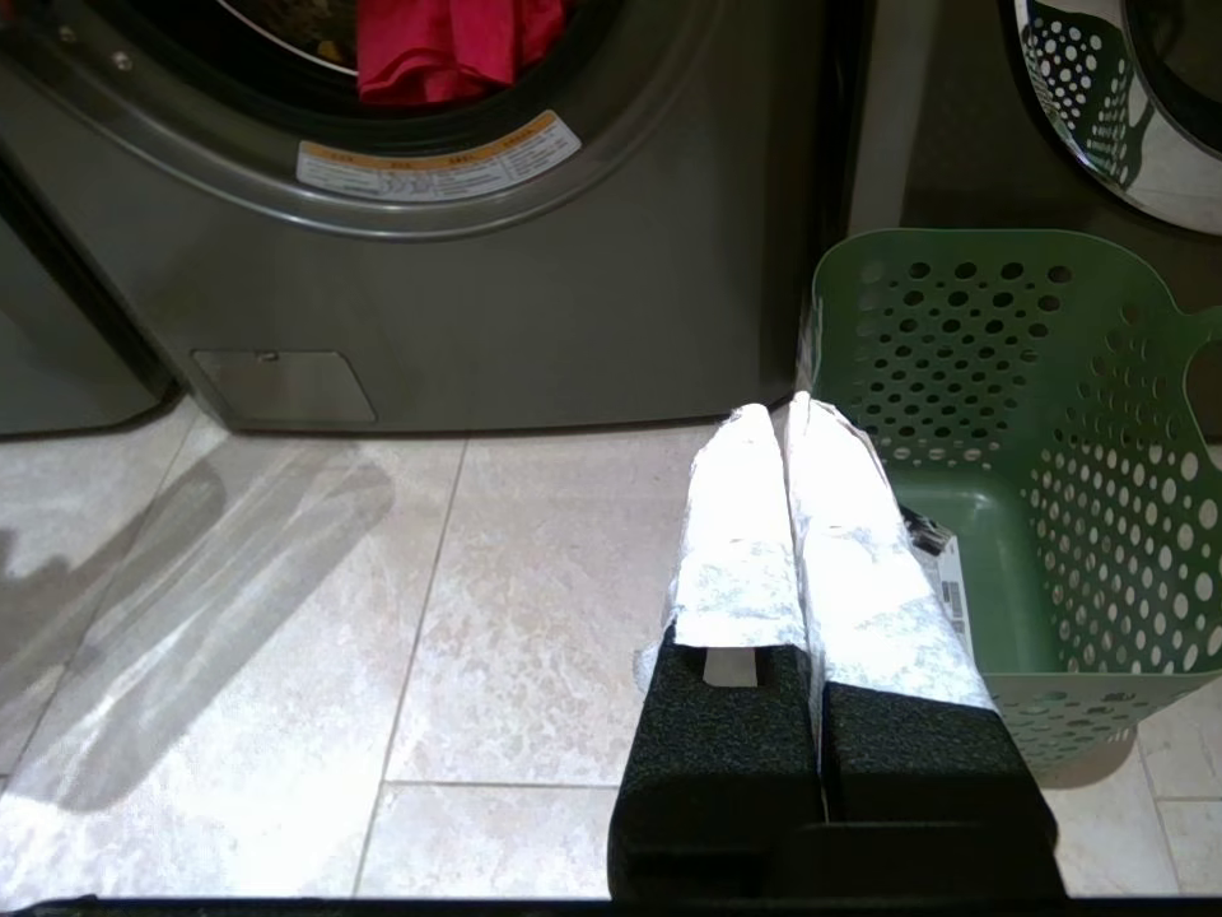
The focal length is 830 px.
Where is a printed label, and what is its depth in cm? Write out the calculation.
Location: (423, 180)
Endpoints: (301, 180), (579, 146)
Size in the image = sqrt((579 - 301)^2 + (180 - 146)^2) = 280 px
Real size ≈ 24.5 cm
Distance = focal length * real size / size in the image = 830 * 24.5 / 280 = 72.6 cm
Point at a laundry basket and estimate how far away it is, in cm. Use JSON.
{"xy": [1006, 341], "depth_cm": 74.7}
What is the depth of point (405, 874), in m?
0.675
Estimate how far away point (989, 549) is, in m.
0.851
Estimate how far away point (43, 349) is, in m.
0.854
